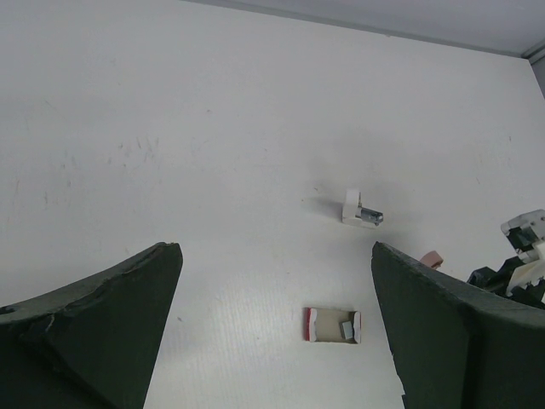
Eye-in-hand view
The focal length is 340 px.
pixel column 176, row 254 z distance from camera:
15.0 cm.
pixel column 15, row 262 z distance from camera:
31.7 cm.
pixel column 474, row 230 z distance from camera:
53.7 cm.
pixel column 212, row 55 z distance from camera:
46.0 cm.
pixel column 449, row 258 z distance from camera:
50.3 cm.
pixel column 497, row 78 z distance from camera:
68.3 cm.
